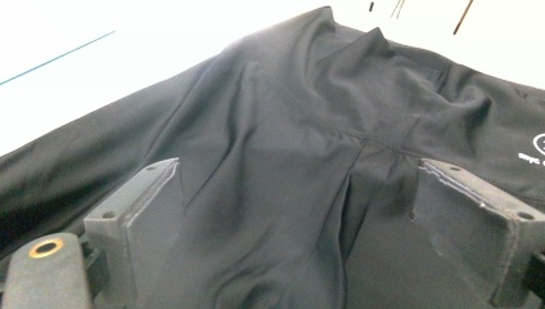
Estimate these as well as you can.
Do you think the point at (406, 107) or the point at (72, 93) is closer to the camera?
the point at (406, 107)

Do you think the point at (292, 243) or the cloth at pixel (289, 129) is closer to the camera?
the point at (292, 243)

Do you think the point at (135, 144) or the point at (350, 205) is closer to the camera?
the point at (350, 205)

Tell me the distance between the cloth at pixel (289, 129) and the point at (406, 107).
9 cm

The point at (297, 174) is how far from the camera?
19 cm

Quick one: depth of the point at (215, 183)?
19 cm

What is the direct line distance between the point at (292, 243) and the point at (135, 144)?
14 cm

